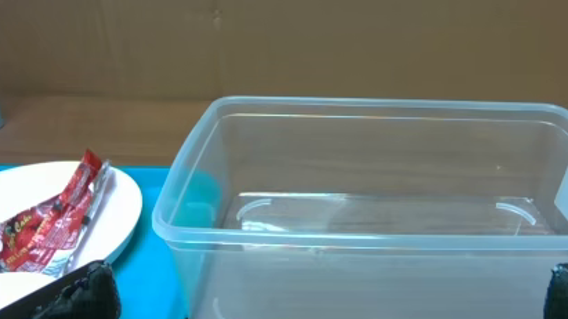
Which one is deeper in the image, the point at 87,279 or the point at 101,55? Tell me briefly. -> Looks like the point at 101,55.
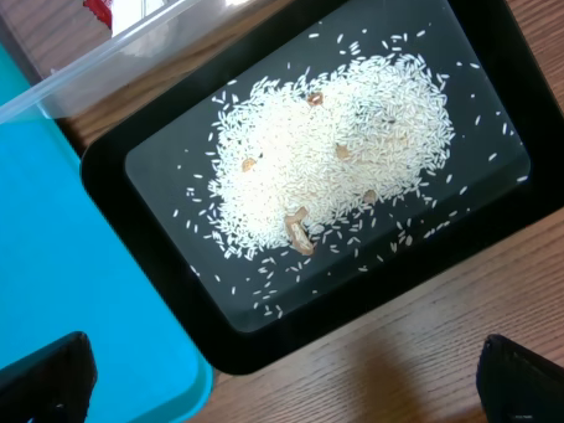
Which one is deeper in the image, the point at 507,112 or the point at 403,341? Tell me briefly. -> Looks like the point at 403,341.
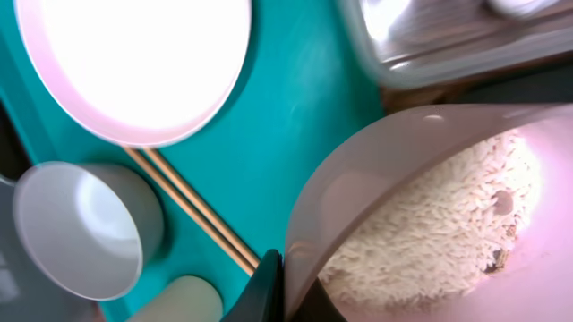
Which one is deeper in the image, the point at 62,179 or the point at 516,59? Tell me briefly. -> Looks like the point at 62,179.
